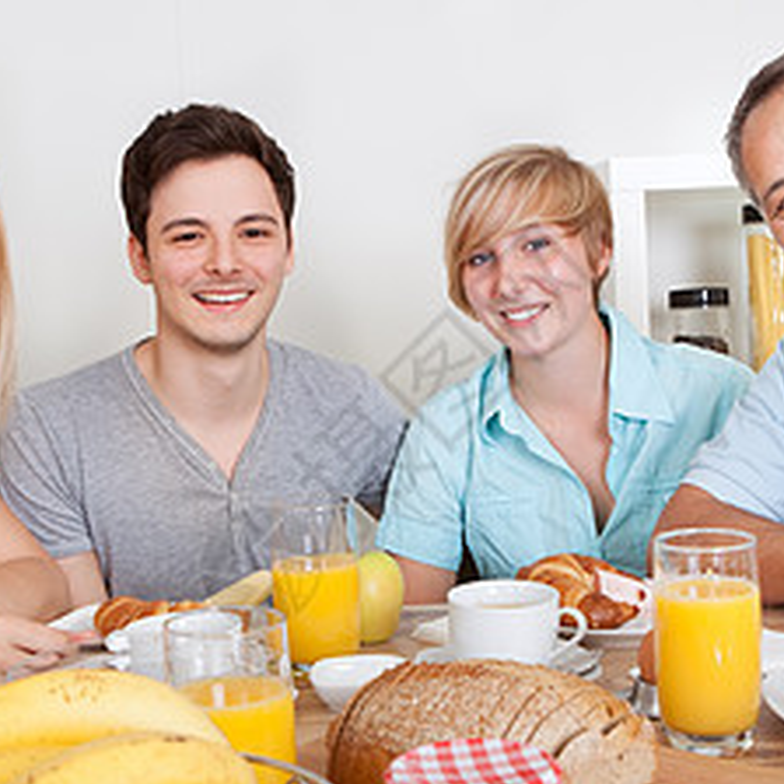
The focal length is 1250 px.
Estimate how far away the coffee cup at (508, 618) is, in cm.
109.8
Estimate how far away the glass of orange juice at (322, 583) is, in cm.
125.2
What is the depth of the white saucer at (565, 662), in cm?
117.9
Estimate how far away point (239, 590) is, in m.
1.432
